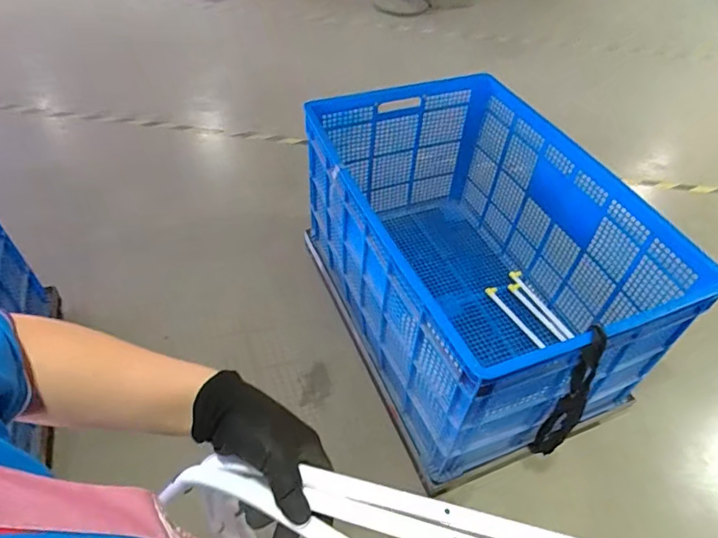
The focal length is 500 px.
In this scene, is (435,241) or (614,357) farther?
(435,241)

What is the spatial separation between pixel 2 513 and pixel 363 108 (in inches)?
63.01

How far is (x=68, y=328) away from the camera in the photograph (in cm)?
40.9

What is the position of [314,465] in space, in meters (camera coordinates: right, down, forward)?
(-0.038, 0.169, 0.423)

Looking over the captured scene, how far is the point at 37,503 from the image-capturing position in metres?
0.210

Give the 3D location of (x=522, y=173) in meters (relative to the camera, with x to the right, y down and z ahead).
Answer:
(0.574, -0.335, 1.754)

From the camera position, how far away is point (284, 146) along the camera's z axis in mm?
2673

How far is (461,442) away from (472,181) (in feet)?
3.808

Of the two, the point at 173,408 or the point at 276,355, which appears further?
the point at 276,355

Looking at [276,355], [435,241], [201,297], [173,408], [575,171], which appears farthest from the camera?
[201,297]

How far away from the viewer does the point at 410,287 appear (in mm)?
1124

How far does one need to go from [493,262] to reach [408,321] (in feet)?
2.766

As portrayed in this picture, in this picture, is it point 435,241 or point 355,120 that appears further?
point 435,241

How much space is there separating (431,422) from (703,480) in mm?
923

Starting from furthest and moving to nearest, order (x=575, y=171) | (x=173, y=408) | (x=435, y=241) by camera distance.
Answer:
(x=435, y=241)
(x=575, y=171)
(x=173, y=408)

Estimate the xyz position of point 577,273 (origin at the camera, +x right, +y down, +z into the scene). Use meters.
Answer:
(0.720, 0.015, 1.638)

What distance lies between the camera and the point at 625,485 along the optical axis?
1.487 meters

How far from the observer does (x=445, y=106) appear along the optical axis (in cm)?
177.8

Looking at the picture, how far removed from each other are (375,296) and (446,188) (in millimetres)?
928

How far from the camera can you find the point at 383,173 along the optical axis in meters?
1.972

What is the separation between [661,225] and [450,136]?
0.883 meters

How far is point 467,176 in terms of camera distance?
6.742ft

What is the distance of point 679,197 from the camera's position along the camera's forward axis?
2469 millimetres
